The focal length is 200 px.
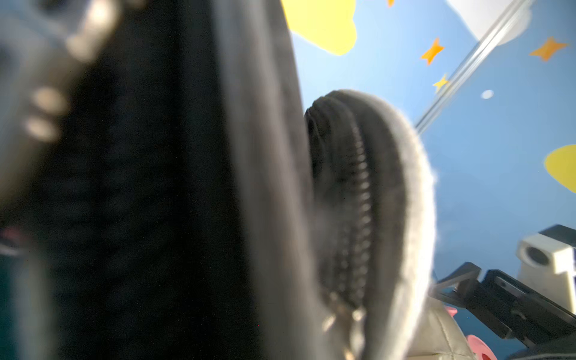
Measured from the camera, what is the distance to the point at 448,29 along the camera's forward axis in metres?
0.594

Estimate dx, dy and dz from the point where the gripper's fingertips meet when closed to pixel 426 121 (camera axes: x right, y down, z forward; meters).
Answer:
(0.542, -0.298, 0.673)

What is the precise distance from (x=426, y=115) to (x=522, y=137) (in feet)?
0.898

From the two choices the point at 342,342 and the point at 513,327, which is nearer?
the point at 342,342

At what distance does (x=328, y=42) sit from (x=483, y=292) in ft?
2.115

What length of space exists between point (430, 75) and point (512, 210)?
1.491ft

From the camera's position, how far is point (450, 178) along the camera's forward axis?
0.701 m

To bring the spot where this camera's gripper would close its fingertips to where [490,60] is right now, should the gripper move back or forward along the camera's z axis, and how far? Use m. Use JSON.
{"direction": "forward", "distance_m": 0.519}

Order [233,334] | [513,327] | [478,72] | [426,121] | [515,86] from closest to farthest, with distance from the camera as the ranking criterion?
[233,334], [513,327], [515,86], [478,72], [426,121]

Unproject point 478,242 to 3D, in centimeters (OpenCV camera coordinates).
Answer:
(60.9, 15.0, 63.0)

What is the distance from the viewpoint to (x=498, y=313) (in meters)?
0.274

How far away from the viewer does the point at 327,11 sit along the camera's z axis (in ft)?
1.796

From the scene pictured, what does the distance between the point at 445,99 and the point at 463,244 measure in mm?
471

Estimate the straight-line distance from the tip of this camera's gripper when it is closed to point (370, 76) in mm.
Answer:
759

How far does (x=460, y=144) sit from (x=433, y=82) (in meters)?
0.218

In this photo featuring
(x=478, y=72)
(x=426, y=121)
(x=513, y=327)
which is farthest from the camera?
(x=426, y=121)

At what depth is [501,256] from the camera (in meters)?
0.585

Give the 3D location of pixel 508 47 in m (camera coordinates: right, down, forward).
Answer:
(0.645, -0.389, 0.581)

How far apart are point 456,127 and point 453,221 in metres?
0.302

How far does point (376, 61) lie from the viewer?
25.18 inches

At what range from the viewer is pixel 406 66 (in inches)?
25.77

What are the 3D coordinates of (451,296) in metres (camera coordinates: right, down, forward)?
(0.243, 0.143, 0.291)

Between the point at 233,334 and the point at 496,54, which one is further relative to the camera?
the point at 496,54

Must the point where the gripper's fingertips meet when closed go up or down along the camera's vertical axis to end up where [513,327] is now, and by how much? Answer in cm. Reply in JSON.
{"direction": "down", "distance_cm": 11.7}

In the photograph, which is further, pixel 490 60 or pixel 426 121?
pixel 426 121

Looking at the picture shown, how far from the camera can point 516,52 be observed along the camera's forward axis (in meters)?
0.570

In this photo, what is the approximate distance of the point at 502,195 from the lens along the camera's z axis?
0.590 m
